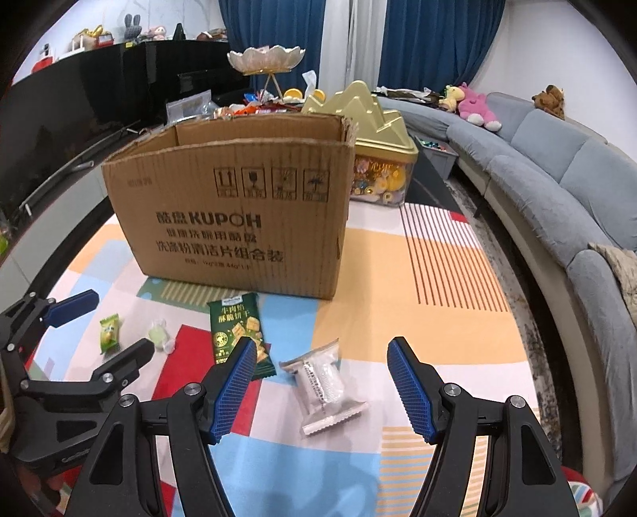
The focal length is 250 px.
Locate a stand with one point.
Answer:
(267, 58)

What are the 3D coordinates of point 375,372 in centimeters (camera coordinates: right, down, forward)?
(4.5, 8.3, 19.4)

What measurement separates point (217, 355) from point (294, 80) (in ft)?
8.51

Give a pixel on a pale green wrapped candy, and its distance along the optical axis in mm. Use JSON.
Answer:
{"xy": [159, 336], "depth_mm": 192}

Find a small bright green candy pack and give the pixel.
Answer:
(108, 332)

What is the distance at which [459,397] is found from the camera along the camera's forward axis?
69 millimetres

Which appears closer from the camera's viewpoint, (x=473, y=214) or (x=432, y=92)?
(x=473, y=214)

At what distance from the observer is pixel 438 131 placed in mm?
1438

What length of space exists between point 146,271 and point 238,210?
0.17 meters

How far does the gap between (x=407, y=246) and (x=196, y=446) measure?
0.31 m

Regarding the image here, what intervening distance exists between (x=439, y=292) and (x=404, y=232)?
0.371ft

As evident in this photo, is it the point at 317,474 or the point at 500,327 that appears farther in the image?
the point at 500,327

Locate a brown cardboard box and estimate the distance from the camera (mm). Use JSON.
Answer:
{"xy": [239, 215], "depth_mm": 174}

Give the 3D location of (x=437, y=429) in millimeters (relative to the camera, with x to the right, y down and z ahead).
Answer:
(37, 50, 60)

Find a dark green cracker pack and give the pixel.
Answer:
[239,330]

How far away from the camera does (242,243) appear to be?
0.639 ft

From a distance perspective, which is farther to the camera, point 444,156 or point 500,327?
point 444,156

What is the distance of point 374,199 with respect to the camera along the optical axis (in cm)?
37.1

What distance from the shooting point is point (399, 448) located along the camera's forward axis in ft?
0.48

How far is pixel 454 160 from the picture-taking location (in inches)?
52.78

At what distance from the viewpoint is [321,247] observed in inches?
7.52

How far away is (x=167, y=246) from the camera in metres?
0.20

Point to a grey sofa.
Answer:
[557,179]
